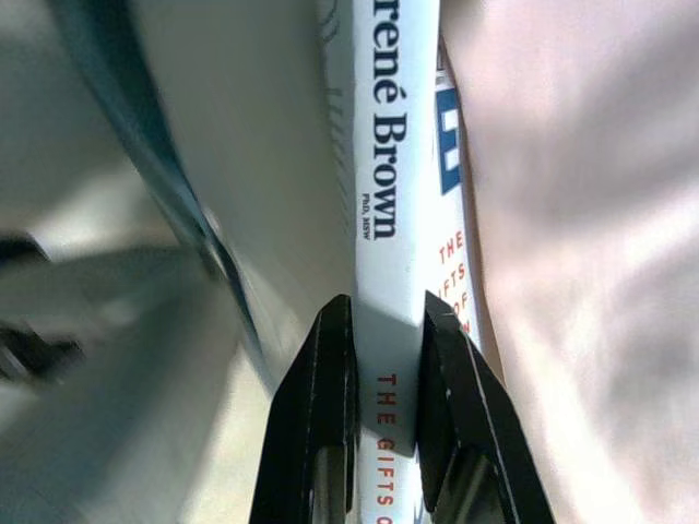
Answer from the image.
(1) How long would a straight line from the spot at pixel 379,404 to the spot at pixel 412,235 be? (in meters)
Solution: 0.033 meters
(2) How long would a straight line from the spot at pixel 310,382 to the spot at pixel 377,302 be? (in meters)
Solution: 0.017 meters
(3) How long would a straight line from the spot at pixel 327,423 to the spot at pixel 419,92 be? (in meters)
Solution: 0.050 meters
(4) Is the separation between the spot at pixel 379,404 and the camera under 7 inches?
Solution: yes
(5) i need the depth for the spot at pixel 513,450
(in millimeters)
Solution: 64 millimeters
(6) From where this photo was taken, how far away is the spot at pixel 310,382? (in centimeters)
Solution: 7.2 centimeters
